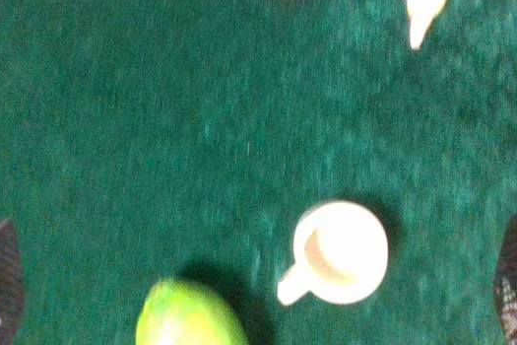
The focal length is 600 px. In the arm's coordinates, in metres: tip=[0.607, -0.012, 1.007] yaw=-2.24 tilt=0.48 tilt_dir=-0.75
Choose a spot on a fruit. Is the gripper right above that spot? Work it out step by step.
Fruit: pixel (184, 312)
Where the gripper would land: (225, 187)
Offset right in the picture: about -0.024 m
Offset up in the picture: about -0.069 m
Picture right, in the arm's axes = (cos(yaw), sin(yaw)) = (cos(-2.24), sin(-2.24)) = (-0.620, -0.784)
Picture up, in the arm's axes = (-sin(yaw), cos(yaw)) = (0.784, -0.620)
Move = offset right * picture right + offset up * picture up = -0.024 * (-0.620, -0.784) + (-0.069) * (0.784, -0.620) = (-0.039, 0.062) m
New position = tip + move = (0.607, -0.012) + (-0.039, 0.062) = (0.568, 0.050) m
Distance to move = sqrt((-0.039)^2 + 0.062^2) = 0.073 m
Lined up (within 0.02 m)? 0.073 >= 0.02, so no
